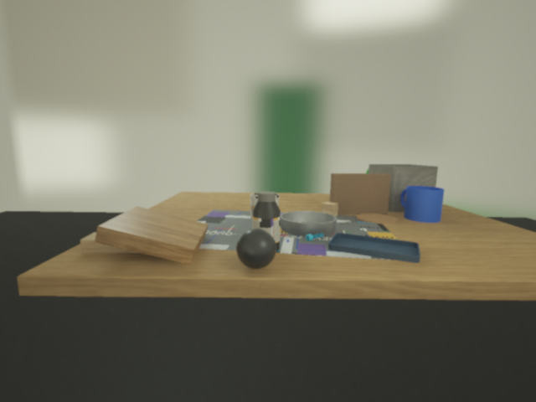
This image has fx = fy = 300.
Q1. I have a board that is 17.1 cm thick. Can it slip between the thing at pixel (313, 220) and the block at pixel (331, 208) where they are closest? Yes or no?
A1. No

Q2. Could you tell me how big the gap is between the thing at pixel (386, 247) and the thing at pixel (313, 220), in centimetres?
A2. 2.2

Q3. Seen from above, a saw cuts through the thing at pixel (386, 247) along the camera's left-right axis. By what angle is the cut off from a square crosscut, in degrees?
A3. 66

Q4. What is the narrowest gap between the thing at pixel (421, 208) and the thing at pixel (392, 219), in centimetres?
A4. 3.0

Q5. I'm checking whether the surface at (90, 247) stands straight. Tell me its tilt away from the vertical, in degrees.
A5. 0

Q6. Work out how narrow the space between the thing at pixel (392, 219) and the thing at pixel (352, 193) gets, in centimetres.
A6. 0.8

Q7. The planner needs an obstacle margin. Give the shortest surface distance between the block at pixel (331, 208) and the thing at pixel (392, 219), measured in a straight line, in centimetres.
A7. 4.8

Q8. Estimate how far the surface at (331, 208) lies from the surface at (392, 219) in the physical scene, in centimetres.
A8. 14.6

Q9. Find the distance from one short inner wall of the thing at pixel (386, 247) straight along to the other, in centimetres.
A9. 13.8

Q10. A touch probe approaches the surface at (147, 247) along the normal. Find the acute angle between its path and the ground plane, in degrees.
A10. 0

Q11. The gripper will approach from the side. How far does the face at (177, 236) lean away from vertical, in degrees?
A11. 75

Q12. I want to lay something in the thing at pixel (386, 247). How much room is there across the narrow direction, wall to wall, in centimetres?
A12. 7.5

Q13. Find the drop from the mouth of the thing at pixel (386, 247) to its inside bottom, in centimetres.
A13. 0.9

